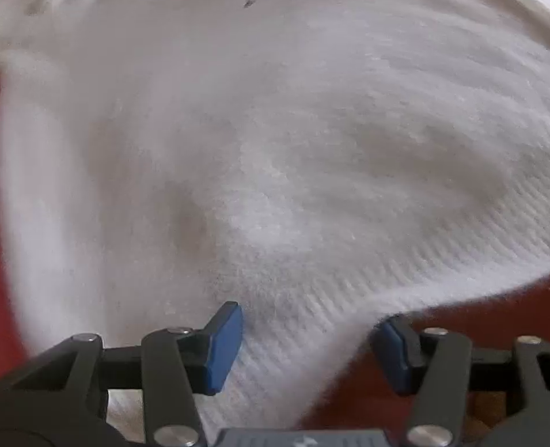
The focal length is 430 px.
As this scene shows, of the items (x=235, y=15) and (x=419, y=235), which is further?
(x=235, y=15)

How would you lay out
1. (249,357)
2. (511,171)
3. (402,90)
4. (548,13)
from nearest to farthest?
(249,357)
(511,171)
(402,90)
(548,13)

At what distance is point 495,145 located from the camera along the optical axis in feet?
0.68

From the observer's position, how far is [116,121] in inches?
9.23

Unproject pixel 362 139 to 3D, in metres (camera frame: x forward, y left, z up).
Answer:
(0.214, -0.045, 0.043)

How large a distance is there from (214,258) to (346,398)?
78mm

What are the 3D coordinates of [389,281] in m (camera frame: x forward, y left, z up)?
(0.172, -0.047, -0.024)

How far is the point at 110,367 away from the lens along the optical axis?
0.285ft

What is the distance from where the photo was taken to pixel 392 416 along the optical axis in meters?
0.15

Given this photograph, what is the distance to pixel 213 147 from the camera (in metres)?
0.22

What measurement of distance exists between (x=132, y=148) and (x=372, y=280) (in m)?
0.14

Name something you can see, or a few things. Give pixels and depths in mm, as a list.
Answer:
- fluffy white knit sweater (276, 117): 226 mm

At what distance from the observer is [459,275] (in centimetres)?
17.1

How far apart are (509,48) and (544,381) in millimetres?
278

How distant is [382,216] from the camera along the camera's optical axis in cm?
18.8

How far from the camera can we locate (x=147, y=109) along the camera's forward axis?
23.9cm

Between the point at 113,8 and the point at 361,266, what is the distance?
32.8 centimetres

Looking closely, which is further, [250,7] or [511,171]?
[250,7]
